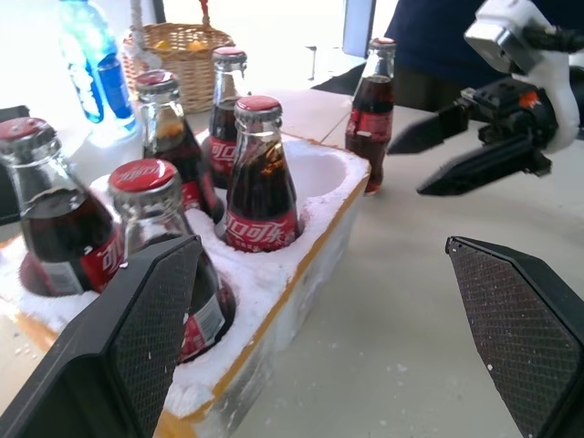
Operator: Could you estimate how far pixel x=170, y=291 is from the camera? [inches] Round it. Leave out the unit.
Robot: 3
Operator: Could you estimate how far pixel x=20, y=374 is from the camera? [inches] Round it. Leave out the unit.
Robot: 10
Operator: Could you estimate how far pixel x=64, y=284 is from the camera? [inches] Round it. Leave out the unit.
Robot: 8
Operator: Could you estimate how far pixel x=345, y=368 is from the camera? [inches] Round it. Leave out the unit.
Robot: 11
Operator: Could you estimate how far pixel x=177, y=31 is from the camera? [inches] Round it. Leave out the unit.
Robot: 28
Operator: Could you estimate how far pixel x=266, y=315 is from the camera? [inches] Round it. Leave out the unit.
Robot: 8
